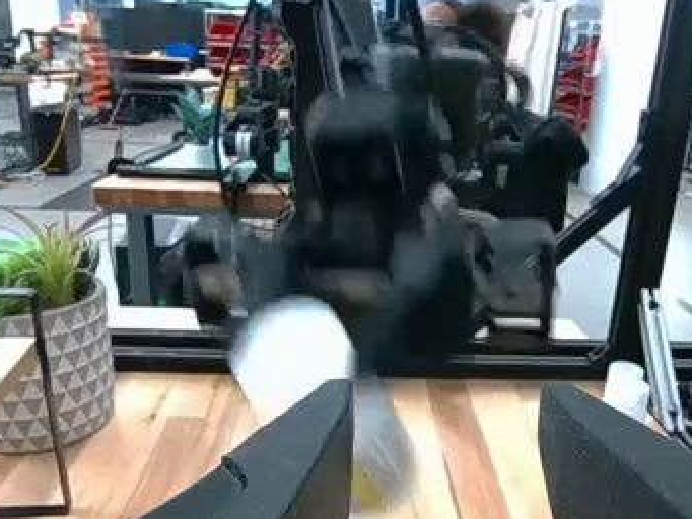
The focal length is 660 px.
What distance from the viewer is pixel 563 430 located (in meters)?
0.09

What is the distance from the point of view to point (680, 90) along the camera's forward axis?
626 millimetres

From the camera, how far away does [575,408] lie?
8.9cm

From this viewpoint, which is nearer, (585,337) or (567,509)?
(567,509)

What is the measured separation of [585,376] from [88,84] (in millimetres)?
5149

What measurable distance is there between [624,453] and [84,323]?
568 millimetres

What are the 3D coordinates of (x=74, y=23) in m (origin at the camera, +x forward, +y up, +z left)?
(5.073, 1.726, 1.979)

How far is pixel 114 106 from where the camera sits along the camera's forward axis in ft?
17.06

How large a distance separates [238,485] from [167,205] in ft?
5.55

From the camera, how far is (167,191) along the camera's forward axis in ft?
5.54

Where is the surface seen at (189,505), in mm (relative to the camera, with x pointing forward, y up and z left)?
(64, -24, 15)

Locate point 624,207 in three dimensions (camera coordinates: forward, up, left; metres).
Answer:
(0.664, 0.054, -0.289)

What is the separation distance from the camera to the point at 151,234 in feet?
5.93

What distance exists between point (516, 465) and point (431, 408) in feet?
0.39

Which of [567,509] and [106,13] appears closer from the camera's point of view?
[567,509]

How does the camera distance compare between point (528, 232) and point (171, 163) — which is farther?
point (171, 163)

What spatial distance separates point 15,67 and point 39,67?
17.1 cm

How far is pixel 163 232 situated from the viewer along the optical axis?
72.82 inches

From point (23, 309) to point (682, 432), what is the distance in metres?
0.61

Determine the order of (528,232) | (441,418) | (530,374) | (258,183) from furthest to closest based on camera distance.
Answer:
(258,183) → (530,374) → (441,418) → (528,232)

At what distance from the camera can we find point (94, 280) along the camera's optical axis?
602 mm

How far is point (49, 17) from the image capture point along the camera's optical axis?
16.592 ft

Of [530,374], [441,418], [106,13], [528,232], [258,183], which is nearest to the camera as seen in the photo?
[528,232]
